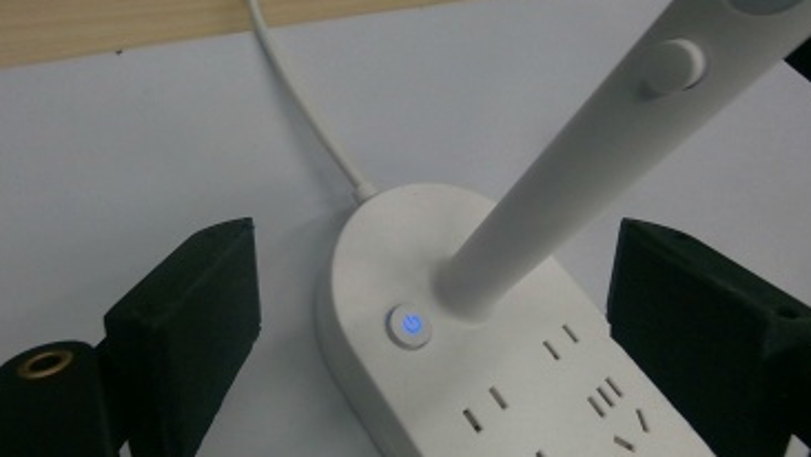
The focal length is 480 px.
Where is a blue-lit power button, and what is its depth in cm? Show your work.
Position in the image: (408, 322)
Endpoints: (391, 311), (424, 344)
Apparent size = √((424 − 391)² + (344 − 311)²) = 47 px
True size ≈ 1.5 cm
Depth = focal length × true size / apparent size = 480 × 1.5 / 47 = 15.3 cm
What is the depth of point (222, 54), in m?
0.248
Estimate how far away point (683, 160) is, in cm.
33.0
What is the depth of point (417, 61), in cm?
29.7
